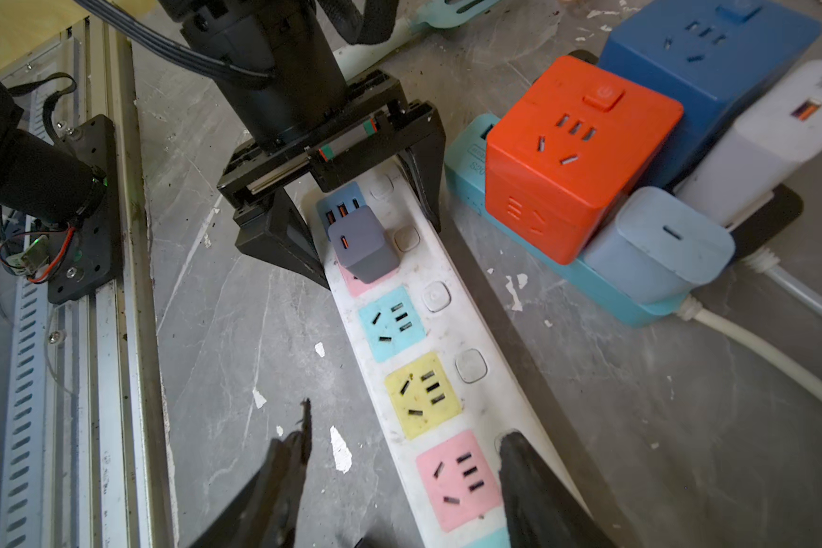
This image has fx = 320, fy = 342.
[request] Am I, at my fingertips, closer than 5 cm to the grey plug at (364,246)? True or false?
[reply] False.
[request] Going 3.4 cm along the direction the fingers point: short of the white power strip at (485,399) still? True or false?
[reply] True.
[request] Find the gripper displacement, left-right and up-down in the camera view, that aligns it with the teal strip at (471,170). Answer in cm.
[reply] 4.8 right, then 4.7 up
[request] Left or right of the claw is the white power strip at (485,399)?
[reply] right
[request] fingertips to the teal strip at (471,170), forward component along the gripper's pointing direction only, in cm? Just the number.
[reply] 15.6
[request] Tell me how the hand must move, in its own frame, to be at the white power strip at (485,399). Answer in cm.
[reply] 4.6 right, then 4.6 down, then 6.0 forward
